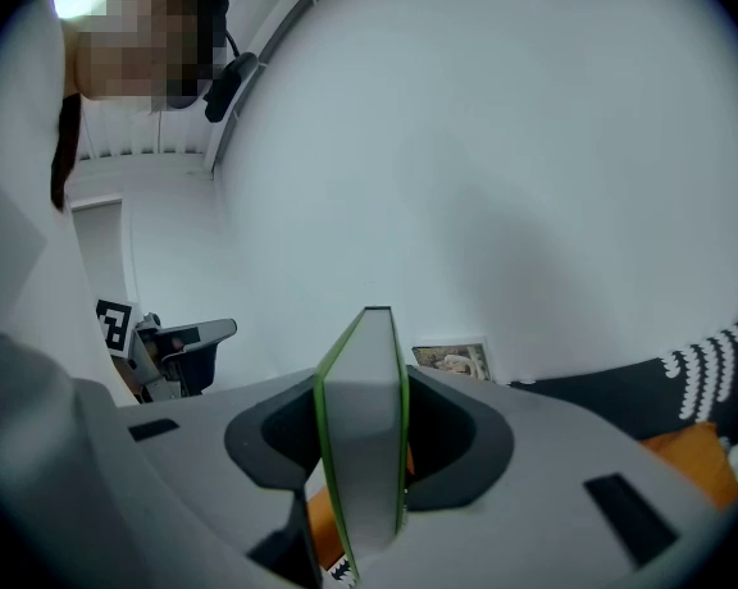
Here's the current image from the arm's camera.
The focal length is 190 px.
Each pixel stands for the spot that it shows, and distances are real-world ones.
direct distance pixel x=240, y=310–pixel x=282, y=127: 63 inches
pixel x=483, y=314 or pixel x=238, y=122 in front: Pixel x=483, y=314
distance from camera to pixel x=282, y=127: 30 inches
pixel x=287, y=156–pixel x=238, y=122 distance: 44 inches
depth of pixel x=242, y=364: 64 inches
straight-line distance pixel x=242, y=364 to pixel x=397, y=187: 78 inches
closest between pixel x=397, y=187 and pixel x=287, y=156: Pixel x=397, y=187
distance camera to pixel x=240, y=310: 66 inches
